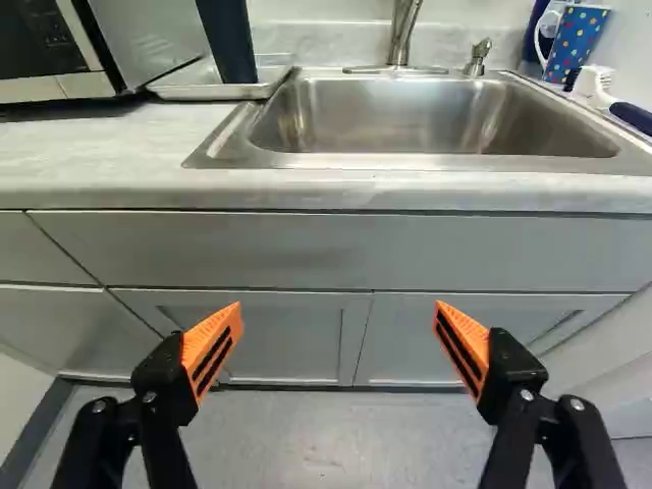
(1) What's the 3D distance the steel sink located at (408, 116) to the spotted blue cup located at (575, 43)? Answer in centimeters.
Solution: In the real scene, the steel sink located at (408, 116) and the spotted blue cup located at (575, 43) are separated by 36.1 cm, point to point.
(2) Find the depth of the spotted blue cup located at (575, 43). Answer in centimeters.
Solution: The spotted blue cup located at (575, 43) sits 48.8 cm from the camera.
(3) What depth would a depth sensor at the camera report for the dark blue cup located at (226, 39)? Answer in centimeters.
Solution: From the lens, the dark blue cup located at (226, 39) is about 42.7 cm away.
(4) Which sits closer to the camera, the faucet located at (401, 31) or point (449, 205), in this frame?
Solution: For the faucet located at (401, 31) versus point (449, 205), closer to the camera is point (449, 205).
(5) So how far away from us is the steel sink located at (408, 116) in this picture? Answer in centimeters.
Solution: Measured from the camera, the steel sink located at (408, 116) is 62.0 cm away.
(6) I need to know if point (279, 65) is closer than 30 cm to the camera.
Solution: No.
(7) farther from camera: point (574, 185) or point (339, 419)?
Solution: Between point (574, 185) and point (339, 419), the object deeper in the scene is point (339, 419).
